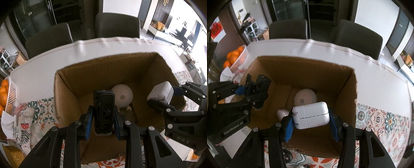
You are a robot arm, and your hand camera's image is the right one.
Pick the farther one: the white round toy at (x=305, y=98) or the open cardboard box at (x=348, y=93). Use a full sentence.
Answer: For the white round toy at (x=305, y=98) versus the open cardboard box at (x=348, y=93), the deeper object is the white round toy.
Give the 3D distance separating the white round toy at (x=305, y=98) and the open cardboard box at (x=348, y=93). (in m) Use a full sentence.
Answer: The distance of the white round toy at (x=305, y=98) from the open cardboard box at (x=348, y=93) is about 0.120 metres.
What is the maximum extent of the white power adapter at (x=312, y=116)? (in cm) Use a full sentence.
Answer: End to end, the white power adapter at (x=312, y=116) spans about 4.2 centimetres.
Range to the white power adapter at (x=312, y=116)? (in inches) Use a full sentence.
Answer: From the viewpoint of this photo, the white power adapter at (x=312, y=116) is 3.4 inches away.
